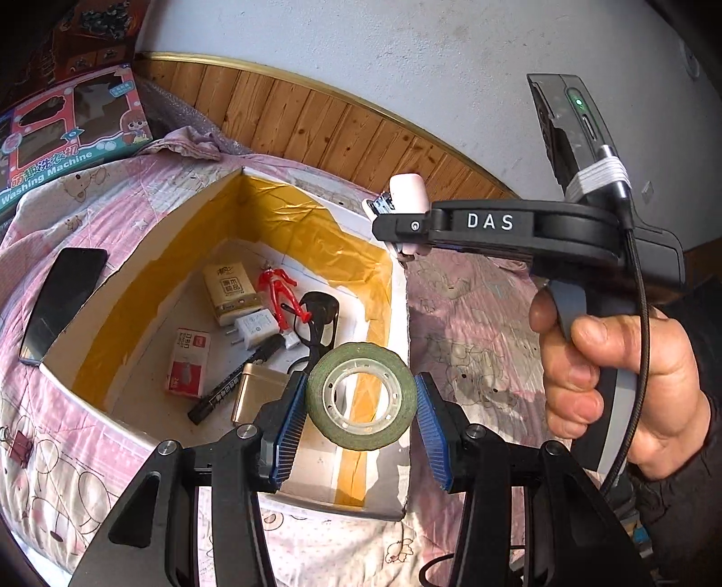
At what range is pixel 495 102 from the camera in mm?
506

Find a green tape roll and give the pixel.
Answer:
(361, 427)

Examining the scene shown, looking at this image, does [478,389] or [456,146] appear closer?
[478,389]

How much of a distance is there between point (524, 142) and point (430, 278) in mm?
518

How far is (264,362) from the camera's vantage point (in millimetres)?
276

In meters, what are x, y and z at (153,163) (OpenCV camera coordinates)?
(-0.408, -0.280, 0.376)

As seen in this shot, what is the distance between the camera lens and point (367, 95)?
51.0 centimetres

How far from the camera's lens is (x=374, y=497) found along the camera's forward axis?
0.151m

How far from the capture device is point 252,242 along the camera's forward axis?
0.362 m

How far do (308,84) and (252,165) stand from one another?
23.4 centimetres

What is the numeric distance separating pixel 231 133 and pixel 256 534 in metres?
0.748

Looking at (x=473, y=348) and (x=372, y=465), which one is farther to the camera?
(x=473, y=348)

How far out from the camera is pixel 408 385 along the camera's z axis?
0.394 ft

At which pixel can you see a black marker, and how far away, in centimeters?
(232, 381), 23.7 centimeters

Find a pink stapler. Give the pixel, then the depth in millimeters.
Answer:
[409, 194], 173 millimeters

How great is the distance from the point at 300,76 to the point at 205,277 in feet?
1.708

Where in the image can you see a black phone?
[63, 298]

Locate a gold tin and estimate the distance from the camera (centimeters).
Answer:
[255, 398], 20.0 centimeters

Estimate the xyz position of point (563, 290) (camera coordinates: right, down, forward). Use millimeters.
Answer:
(91, -7, 101)

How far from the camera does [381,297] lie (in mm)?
314

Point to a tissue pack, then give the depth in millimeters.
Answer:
[230,289], 285 millimeters

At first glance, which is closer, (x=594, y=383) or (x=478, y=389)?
(x=594, y=383)

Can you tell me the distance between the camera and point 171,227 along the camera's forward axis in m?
0.198
